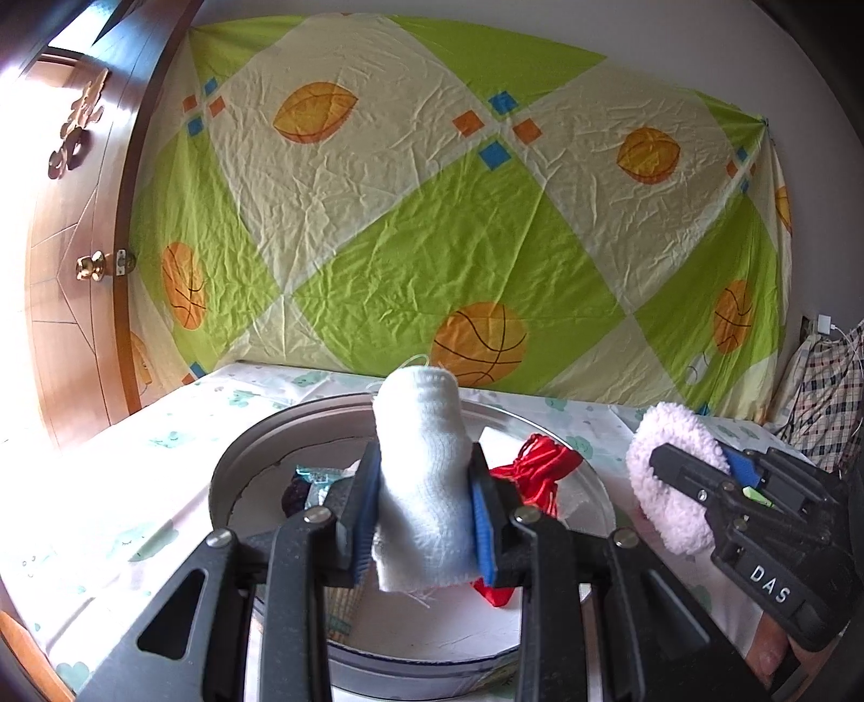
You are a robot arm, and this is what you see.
1. Which is nearer to us in this shot, the white knitted roll or the basketball-print sheet at column 535, row 215?
Options: the basketball-print sheet | the white knitted roll
the white knitted roll
2. How broad is the white knitted roll?
Options: 5.8 cm | 2.7 cm
2.7 cm
3. The red drawstring pouch and the round metal tray: which one is nearer to the camera?
Options: the red drawstring pouch | the round metal tray
the red drawstring pouch
